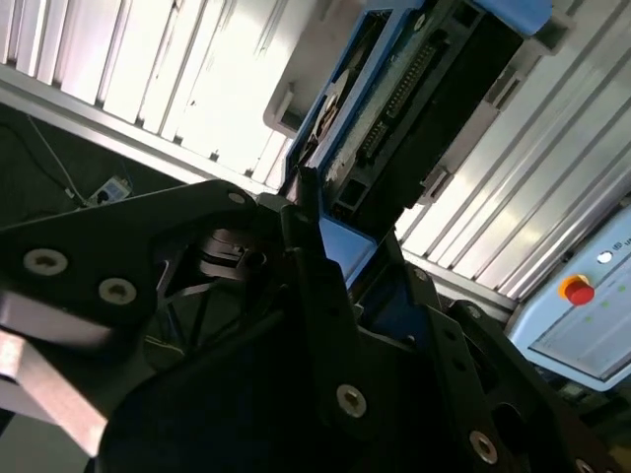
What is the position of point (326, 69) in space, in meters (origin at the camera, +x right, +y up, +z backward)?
(0.013, 0.157, -0.371)

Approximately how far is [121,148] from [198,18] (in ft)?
0.497

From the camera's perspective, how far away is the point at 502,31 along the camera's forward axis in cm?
9.5

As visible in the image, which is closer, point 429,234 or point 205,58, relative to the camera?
point 205,58

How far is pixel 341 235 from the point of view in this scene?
0.399 feet

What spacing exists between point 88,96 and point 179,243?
0.369 m

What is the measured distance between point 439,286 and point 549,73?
0.272 m

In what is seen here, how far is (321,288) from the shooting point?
0.086 m

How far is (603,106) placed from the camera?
1.331 ft

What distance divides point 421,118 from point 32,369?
0.334 ft

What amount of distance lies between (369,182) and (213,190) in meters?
0.045

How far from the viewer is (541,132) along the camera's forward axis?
417mm

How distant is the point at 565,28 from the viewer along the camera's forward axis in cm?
33.1

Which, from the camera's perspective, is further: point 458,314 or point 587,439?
point 458,314

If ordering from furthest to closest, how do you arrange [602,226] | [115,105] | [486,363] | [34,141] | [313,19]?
[34,141]
[602,226]
[115,105]
[313,19]
[486,363]

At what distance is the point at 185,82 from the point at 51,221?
1.134ft

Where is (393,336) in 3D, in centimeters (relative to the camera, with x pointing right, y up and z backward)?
(2.3, -2.9, -11.1)

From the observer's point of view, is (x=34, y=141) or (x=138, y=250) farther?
(x=34, y=141)

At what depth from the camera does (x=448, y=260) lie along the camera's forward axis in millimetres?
495

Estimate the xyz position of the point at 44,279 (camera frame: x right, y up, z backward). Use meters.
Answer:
(-0.042, -0.007, -0.061)

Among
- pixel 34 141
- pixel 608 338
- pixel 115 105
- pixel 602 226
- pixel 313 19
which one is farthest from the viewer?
pixel 34 141

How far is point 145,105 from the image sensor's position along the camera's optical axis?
1.264 ft

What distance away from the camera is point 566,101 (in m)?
0.401
